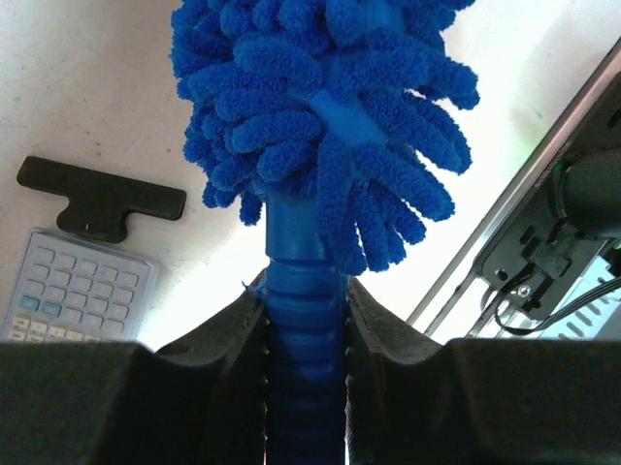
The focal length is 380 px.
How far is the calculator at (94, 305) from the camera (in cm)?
22.6
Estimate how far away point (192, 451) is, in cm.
5.6
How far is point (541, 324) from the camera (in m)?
0.29
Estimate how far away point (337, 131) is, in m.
0.10
